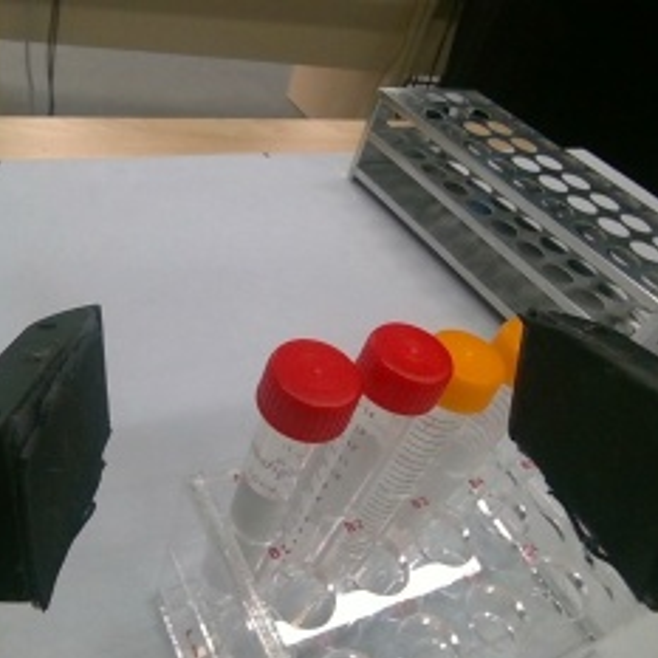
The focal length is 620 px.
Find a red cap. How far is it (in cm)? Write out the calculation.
Position in the image: (309, 388)
Opposite edges: (267, 370), (351, 412)
Span in the image = √((351 - 267)² + (412 - 370)²) = 94 px
Real span ≈ 1.9 cm
Distance from the camera = focal length × real span / span in the image = 620 × 1.9 / 94 = 12.5 cm
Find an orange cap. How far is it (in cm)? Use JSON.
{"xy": [478, 374], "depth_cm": 15.0}
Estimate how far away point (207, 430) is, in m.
0.27
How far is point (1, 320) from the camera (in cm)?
29.3
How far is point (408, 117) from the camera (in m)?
0.42
